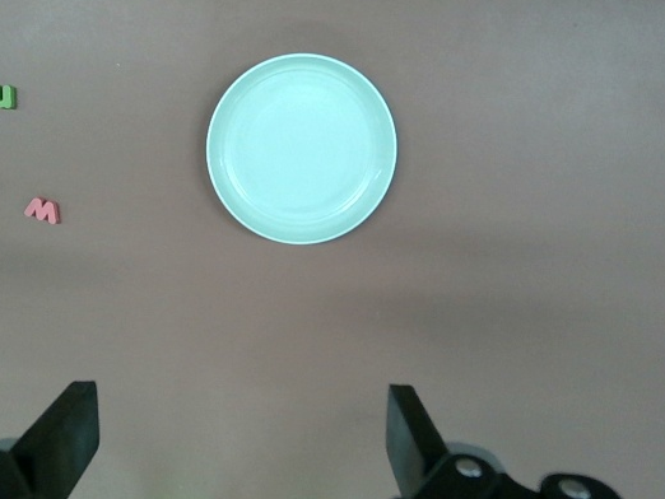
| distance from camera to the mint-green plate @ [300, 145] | 53.3 centimetres |
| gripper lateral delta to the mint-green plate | right by 3.6 centimetres |
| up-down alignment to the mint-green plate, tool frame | up by 9.3 centimetres |
